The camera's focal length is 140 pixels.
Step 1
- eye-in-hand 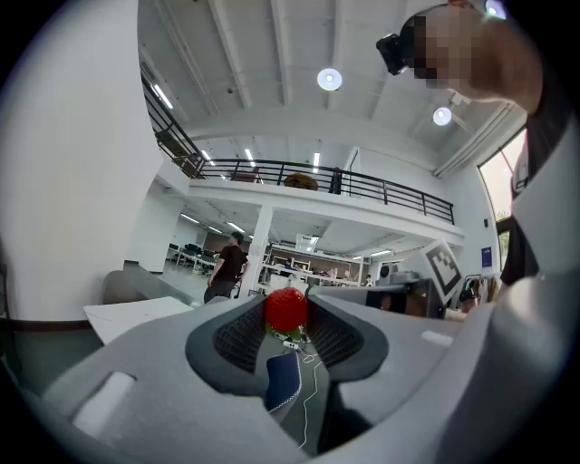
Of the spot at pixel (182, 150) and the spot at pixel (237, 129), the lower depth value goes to the spot at pixel (182, 150).
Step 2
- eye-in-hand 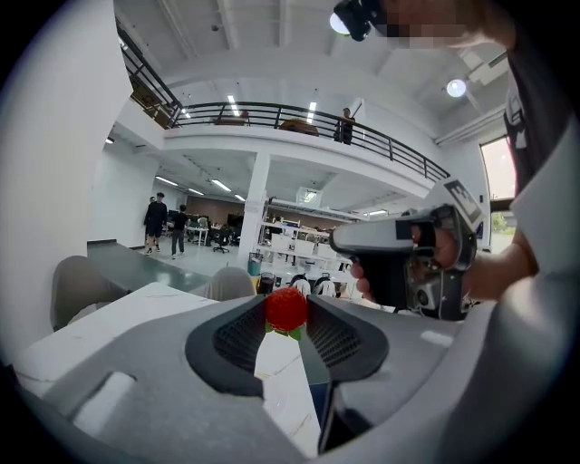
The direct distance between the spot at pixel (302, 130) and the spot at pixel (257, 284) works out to 10.1 feet.
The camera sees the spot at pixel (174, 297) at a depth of 1.5 feet.
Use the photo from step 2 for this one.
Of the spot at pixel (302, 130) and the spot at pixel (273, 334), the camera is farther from the spot at pixel (302, 130).
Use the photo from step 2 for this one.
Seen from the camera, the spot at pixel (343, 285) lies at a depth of 8.1 feet.
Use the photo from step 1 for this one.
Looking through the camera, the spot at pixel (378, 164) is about 11.7 feet away.
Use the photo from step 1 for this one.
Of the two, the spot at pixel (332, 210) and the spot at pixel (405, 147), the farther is the spot at pixel (405, 147).
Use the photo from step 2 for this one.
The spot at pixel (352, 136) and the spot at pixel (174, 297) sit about 11.9 feet from each other.
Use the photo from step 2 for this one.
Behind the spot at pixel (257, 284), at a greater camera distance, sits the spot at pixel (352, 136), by 1.1 feet.
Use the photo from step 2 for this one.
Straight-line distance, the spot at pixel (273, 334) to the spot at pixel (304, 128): 10.8 feet.
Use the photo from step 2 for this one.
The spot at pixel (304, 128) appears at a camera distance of 8.1 feet.
